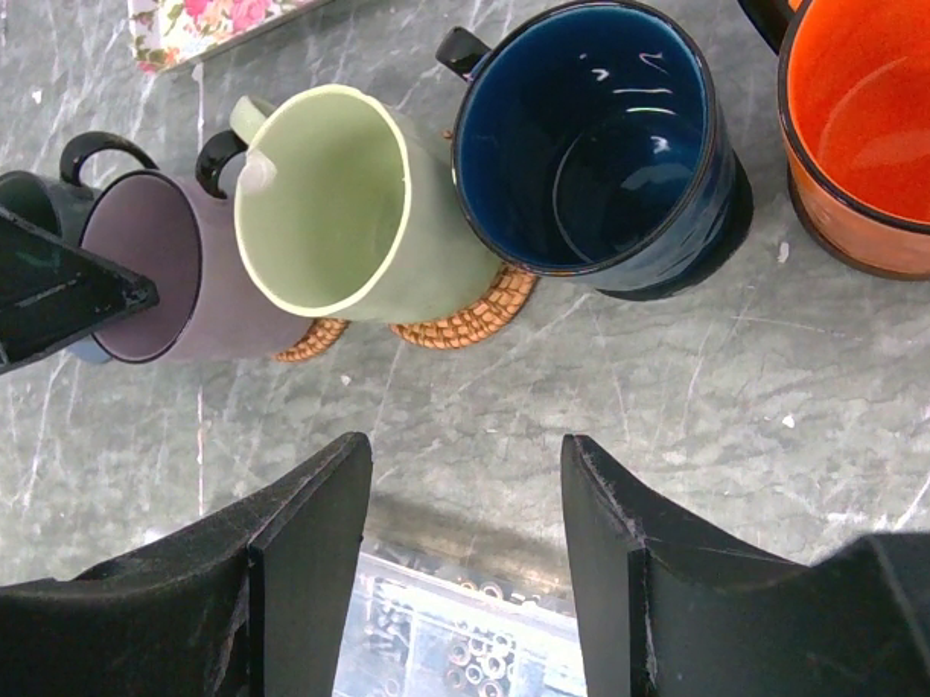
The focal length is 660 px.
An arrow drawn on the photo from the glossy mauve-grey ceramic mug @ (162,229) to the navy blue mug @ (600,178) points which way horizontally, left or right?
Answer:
right
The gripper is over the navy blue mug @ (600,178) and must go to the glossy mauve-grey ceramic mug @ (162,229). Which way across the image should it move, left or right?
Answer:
left
